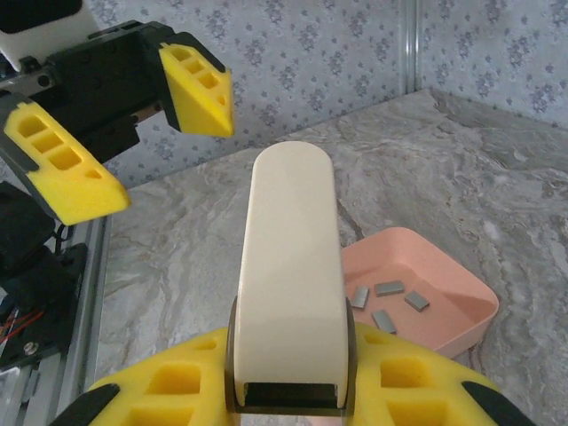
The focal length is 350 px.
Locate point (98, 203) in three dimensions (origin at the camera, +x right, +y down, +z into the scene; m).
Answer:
(-0.086, -0.004, 0.159)

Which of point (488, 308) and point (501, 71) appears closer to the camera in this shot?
point (488, 308)

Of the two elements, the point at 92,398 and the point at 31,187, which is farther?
the point at 31,187

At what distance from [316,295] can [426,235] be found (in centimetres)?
37.1

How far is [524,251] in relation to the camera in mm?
357

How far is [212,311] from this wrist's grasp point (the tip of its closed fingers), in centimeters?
30.3

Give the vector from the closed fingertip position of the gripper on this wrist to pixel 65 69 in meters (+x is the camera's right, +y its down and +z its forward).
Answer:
(-0.119, -0.112, 0.090)

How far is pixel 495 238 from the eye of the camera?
14.96 inches

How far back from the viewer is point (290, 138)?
70.7cm

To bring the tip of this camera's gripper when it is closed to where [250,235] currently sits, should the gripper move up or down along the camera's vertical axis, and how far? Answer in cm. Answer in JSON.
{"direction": "up", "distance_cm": 3.0}

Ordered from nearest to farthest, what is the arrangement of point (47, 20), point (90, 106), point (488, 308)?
point (47, 20) < point (90, 106) < point (488, 308)

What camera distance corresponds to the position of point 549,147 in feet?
1.635

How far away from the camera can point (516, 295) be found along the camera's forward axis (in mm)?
318

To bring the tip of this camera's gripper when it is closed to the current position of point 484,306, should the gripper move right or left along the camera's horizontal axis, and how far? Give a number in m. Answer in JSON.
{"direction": "right", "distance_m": 0.164}

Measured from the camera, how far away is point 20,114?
0.519ft

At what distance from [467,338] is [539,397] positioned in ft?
0.197

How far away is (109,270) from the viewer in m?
0.473

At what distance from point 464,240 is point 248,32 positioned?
54.2 cm

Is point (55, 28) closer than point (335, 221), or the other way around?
point (335, 221)

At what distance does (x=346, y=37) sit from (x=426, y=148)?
0.331m

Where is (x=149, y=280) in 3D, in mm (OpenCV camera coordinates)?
(-172, 86, 439)

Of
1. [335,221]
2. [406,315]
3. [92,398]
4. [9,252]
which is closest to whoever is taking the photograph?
[92,398]

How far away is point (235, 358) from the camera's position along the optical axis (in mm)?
66

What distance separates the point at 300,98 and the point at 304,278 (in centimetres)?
74.3

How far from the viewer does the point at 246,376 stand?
6.6 centimetres

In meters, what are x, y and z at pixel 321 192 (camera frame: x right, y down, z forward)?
(0.009, -0.005, 0.087)

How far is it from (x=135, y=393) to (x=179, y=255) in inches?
16.72
